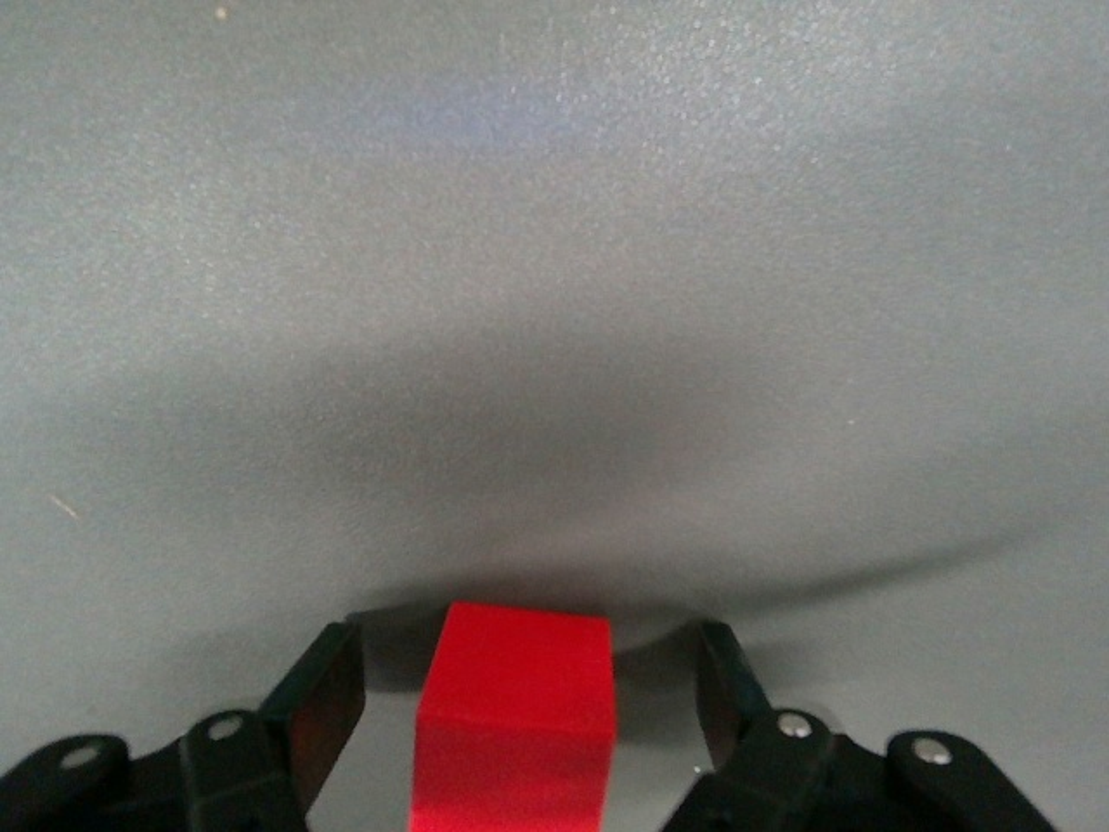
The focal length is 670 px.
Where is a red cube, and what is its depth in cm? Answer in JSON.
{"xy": [517, 706], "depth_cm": 11.8}
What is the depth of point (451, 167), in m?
0.120
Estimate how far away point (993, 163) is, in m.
0.119
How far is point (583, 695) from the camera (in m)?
0.122
